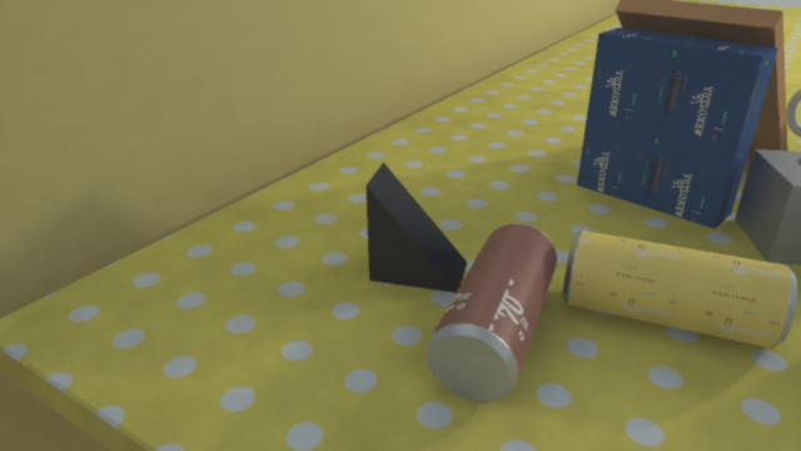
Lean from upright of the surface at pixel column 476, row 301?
Approximately 79 deg.
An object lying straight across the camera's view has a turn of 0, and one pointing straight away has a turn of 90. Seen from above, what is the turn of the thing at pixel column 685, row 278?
Approximately 22 deg.
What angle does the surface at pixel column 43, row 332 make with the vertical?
Approximately 90 deg.
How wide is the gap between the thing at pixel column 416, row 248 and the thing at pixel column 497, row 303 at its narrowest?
Approximately 2.0cm.
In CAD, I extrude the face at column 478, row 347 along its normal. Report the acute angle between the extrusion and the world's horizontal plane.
Approximately 0 deg.
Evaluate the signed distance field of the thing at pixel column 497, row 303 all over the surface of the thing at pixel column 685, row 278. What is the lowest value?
Approximately 0.8cm.
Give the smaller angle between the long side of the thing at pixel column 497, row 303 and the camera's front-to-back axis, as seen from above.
Approximately 22 deg.
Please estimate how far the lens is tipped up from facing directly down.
Approximately 62 deg.
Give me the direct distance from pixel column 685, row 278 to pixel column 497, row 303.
Approximately 12.8cm.
